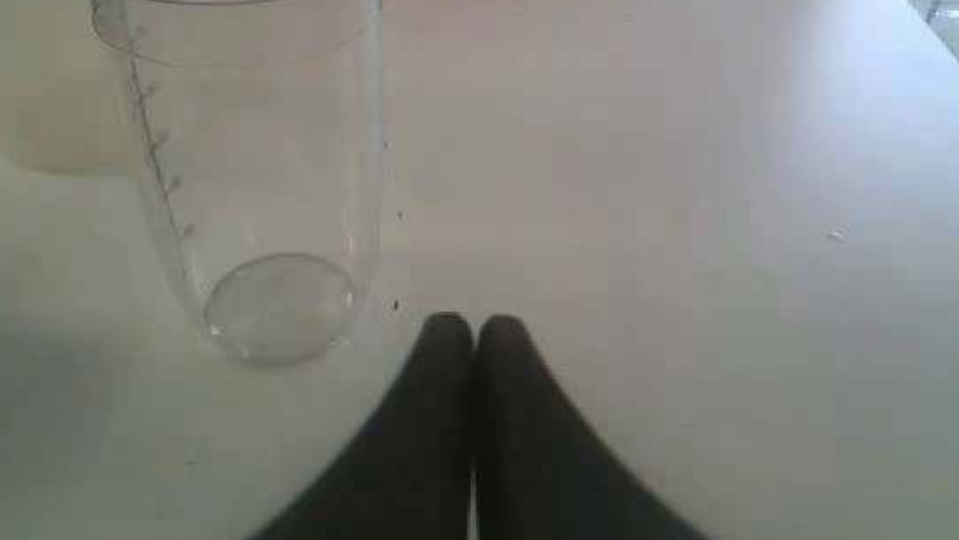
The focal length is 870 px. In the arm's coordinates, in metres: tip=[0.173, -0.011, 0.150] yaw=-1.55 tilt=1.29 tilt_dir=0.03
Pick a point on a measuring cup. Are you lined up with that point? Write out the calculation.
Measuring cup: at (248, 121)
Spot straight below the gripper: below the image
Offset right in the image ≈ -0.066 m
Offset up in the image ≈ 0.143 m
Image right, in the arm's axes = (cos(yaw), sin(yaw)) = (cos(-1.55), sin(-1.55)) = (0.021, -1.000)
Image up, in the arm's axes = (-sin(yaw), cos(yaw)) = (1.000, 0.021)
Move = offset right * image right + offset up * image up = -0.066 * (0.021, -1.000) + 0.143 * (1.000, 0.021) = (0.142, 0.069) m
Goal = tip + move = (0.173, -0.011) + (0.142, 0.069) = (0.315, 0.058) m
Distance to move = sqrt(0.142^2 + 0.069^2) = 0.158 m
Lined up (within 0.02 m)? 0.158 >= 0.02, so no
